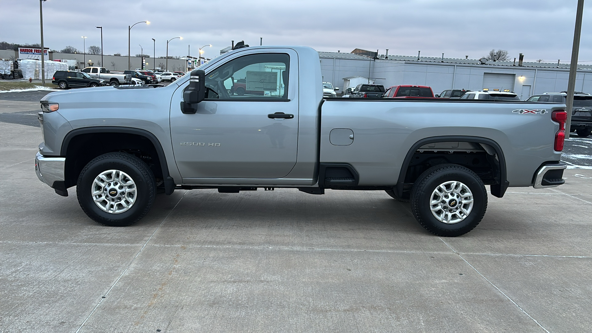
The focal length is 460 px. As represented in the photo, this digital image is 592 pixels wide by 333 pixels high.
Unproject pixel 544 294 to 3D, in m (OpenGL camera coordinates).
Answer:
(2.03, -1.05, -3.74)

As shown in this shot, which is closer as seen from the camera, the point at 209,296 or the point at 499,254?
the point at 209,296

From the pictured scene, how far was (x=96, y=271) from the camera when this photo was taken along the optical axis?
12.8 ft

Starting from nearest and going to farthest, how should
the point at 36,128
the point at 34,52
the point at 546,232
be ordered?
the point at 546,232 < the point at 36,128 < the point at 34,52

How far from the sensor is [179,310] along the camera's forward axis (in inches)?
130

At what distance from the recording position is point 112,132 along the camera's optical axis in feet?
16.3

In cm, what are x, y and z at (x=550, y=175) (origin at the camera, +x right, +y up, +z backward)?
(285, -10, -511)

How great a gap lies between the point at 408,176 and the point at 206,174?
2446 millimetres

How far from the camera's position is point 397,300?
355 centimetres

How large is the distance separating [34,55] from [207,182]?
7477 cm

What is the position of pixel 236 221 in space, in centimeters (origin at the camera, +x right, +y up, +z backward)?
(-72, -67, -555)

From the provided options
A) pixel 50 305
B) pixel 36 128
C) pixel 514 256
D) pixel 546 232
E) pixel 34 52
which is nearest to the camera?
pixel 50 305

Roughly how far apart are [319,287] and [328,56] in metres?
48.8

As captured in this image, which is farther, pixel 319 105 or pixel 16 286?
pixel 319 105

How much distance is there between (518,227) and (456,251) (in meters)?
1.45

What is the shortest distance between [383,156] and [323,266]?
1486 mm

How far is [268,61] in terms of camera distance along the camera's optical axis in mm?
5082

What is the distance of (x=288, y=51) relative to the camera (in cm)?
511

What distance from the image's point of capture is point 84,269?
3949 mm

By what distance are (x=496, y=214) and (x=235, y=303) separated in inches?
169

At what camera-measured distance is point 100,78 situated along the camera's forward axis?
157 ft

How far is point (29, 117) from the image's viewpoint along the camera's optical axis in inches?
676

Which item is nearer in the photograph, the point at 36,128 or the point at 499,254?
the point at 499,254
